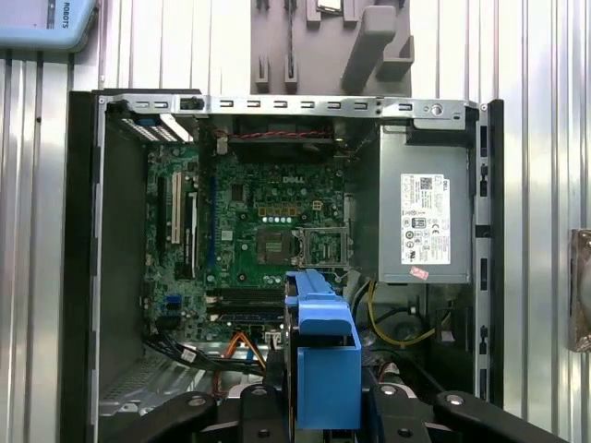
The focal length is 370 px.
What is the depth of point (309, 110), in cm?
30.0
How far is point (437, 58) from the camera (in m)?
0.483
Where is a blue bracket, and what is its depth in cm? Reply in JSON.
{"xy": [329, 369], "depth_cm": 11.9}
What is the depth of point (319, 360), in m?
0.119
